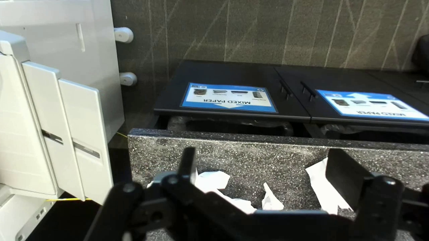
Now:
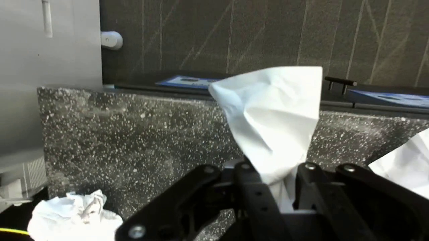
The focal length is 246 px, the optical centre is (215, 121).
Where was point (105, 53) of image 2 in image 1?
[119, 46]
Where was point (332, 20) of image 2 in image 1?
[316, 13]
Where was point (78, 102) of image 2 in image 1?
[150, 142]
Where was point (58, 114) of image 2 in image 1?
[139, 148]
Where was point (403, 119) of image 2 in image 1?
[323, 147]
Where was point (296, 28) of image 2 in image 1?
[284, 21]
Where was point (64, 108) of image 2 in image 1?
[142, 145]
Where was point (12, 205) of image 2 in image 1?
hidden
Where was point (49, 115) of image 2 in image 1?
[134, 149]
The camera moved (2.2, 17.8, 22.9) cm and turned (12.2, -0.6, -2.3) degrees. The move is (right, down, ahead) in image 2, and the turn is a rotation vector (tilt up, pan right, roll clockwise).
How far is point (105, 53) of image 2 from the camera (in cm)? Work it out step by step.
Match in image 1: (119, 46)
Lens distortion: small
Without the rotation = (119, 46) rotated by (-12.2, 0.6, 2.3) degrees = (128, 97)
Shift in y = 97 - 53 = 44 px
Pixels from centre = 97 - 121 = -24 px
Depth = (focal length · move down - pixels from centre · move ahead) / shift = (246 · 17.8 - (-24) · 22.9) / 44 = (4378.8 - (-549.6)) / 44 = 4928.4 / 44 = 112.0 cm
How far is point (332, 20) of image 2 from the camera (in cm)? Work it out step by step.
Match in image 1: (316, 13)
Lens distortion: small
Without the rotation = (316, 13) rotated by (-12.2, 0.6, 2.3) degrees = (315, 74)
Shift in y = 74 - 20 = 54 px
Pixels from centre = 74 - 121 = -47 px
Depth = (focal length · move down - pixels from centre · move ahead) / shift = (246 · 17.8 - (-47) · 22.9) / 54 = (4378.8 - (-1076.3)) / 54 = 5455.1 / 54 = 101.0 cm
